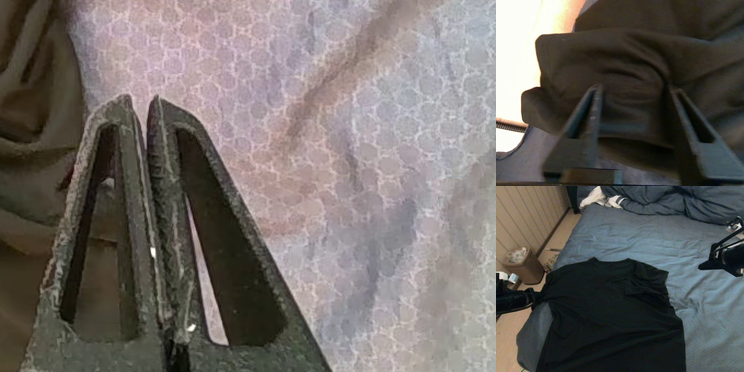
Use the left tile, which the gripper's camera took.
The surface at column 322, row 143 is how far from the surface at column 280, row 211? Use centimeters. Return JSON. -> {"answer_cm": 2.9}
How far away does the surface at column 342, row 94 sit from the point where this was shot? Use centimeters. Return JSON. -> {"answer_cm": 24.9}
If I'm looking through this camera, how far away is the surface at column 116, row 67? Use centimeters. Return JSON. -> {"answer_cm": 25.4}
What's the depth of the surface at column 426, row 12 in this frame? Use centimeters. Return JSON. -> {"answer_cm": 23.6}
how far between the surface at column 116, row 67 and the surface at column 342, row 94
Use centimeters. Return JSON. -> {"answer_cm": 8.0}
Tell me the distance between the camera and the surface at column 186, row 74. Use centimeters. Return JSON. -> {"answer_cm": 25.2}
How far does the camera sit from the surface at column 313, row 168? Use centimeters. Return JSON. -> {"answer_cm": 25.8}
distance the surface at column 313, row 168 and the surface at column 426, row 12
Use centimeters. Return JSON. -> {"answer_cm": 6.3}
